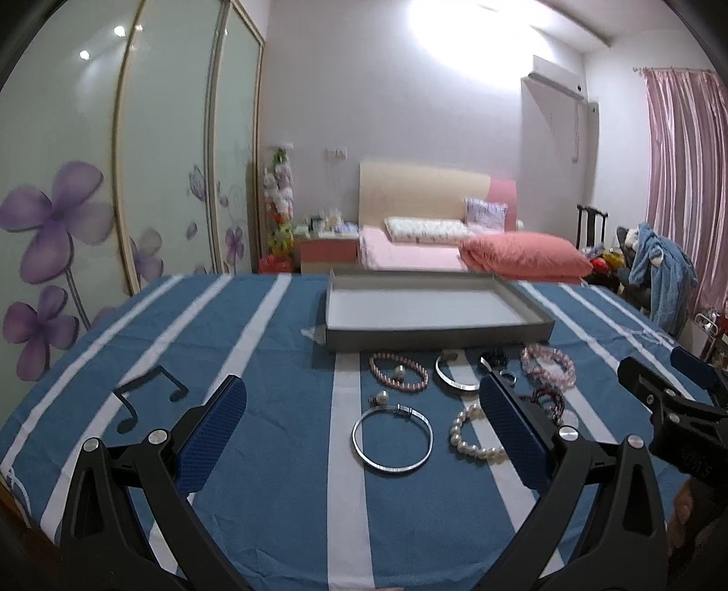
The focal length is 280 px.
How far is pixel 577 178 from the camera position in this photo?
7.303 ft

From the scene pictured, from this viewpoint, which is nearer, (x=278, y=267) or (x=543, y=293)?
(x=543, y=293)

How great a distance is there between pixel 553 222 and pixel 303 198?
8.260 feet

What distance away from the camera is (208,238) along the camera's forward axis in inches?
55.84

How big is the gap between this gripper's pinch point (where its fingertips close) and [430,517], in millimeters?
127

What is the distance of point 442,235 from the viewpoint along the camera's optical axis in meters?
1.91

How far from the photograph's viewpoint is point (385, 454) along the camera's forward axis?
0.647 ft

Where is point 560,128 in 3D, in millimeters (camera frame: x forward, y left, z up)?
(2012, -2075, 1754)

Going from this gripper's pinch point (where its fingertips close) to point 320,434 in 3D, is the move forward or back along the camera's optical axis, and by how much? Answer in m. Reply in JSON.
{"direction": "forward", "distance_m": 0.083}

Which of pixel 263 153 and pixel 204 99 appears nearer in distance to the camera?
pixel 204 99

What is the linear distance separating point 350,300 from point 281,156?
6.324 ft

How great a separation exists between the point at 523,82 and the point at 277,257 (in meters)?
2.90

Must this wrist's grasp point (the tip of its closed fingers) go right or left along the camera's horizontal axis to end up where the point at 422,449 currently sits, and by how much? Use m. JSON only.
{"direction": "right", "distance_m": 0.049}

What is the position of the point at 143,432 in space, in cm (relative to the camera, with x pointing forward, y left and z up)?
(17.5, 20.3, -12.6)

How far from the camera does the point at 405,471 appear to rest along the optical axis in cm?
18.1

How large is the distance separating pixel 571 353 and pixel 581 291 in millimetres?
345

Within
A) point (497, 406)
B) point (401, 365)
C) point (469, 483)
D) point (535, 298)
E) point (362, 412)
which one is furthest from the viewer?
point (535, 298)

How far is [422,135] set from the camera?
2.06 meters

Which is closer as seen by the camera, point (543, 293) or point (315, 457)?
point (315, 457)

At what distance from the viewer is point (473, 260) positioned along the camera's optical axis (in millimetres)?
1571

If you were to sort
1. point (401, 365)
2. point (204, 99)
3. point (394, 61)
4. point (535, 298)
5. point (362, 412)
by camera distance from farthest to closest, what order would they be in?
point (394, 61), point (204, 99), point (535, 298), point (401, 365), point (362, 412)

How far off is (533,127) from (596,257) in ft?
4.55

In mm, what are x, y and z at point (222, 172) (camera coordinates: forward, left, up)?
(1457, 869, 754)

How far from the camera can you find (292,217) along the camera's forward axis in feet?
7.43

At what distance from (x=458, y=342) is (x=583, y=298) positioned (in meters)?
0.43

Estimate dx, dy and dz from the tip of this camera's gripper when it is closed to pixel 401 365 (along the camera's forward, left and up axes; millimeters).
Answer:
(174, -43, -44)

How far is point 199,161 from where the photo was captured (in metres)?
1.20
